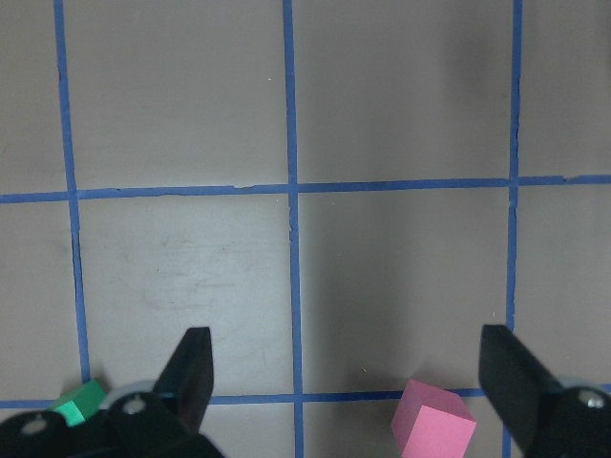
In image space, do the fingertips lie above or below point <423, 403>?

In the picture, the fingertips are above point <423, 403>.

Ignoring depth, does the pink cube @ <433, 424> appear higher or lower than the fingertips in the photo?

The pink cube @ <433, 424> is lower in the photo.

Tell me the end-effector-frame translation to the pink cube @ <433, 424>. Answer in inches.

The gripper should go 4.0 in to the right, 8.3 in down and 9.8 in forward.

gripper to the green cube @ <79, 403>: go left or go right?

Left for the green cube @ <79, 403>.

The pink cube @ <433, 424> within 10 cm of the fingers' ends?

no

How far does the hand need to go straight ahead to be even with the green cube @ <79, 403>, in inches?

10.1 in in the pointing direction.

